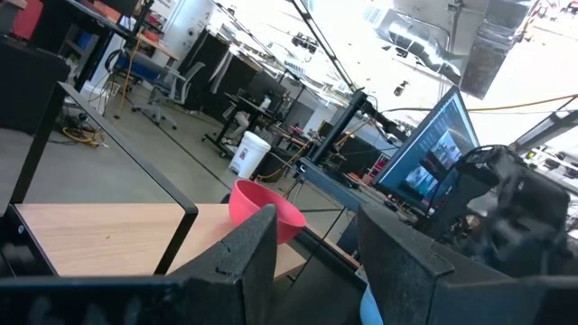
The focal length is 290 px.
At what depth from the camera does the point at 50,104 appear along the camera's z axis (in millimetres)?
271

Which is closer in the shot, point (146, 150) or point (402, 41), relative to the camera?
point (146, 150)

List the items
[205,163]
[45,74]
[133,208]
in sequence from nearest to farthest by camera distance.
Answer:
[133,208] → [45,74] → [205,163]

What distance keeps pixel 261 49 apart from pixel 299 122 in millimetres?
1366

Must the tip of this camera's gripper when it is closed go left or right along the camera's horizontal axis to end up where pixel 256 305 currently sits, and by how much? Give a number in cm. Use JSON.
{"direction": "left", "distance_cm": 1.9}

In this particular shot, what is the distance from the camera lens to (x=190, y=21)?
14.570ft

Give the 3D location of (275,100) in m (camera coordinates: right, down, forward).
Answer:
(-0.231, -0.957, 4.321)

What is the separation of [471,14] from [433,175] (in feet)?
8.828

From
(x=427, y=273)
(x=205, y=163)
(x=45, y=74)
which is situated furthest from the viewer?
(x=205, y=163)

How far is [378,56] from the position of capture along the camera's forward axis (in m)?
4.270

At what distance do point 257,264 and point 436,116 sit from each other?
0.997 meters

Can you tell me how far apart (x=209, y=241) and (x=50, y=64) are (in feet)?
7.387

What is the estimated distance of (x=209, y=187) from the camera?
295.6 cm

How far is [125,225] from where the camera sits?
363 mm

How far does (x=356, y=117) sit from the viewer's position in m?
1.387

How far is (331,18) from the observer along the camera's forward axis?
4.096 meters

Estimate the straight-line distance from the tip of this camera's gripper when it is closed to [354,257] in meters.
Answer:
0.913

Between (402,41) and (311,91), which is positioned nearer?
(402,41)

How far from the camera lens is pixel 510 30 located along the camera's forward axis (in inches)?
101.67

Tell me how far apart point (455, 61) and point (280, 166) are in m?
2.477

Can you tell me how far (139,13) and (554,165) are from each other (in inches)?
192.35

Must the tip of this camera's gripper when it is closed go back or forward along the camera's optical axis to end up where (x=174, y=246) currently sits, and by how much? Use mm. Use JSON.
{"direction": "forward", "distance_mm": 81}

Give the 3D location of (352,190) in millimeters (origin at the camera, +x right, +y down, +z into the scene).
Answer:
(261, 109, 1252)

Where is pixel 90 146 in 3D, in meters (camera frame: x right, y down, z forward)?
(-1.608, -0.151, 2.320)

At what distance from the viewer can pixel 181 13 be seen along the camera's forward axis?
433.9 centimetres

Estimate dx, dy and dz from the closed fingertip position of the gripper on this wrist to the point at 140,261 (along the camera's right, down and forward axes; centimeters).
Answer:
(-17.8, 8.7, 21.3)

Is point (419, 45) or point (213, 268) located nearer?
point (213, 268)
